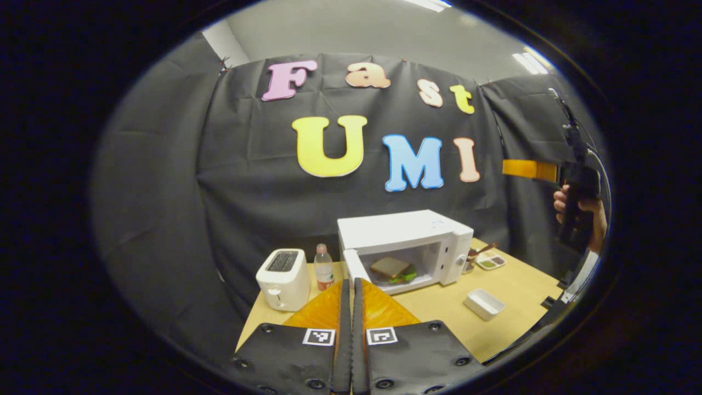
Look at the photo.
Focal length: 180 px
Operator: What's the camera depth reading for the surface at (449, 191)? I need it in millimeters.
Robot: 910 millimeters
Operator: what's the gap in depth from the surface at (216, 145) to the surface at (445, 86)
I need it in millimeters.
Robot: 197 millimeters
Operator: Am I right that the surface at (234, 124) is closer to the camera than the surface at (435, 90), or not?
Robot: yes
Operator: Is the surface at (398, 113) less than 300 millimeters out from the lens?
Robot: no
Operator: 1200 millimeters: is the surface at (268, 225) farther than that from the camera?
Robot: no
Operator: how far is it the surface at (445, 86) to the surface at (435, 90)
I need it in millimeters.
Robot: 156 millimeters
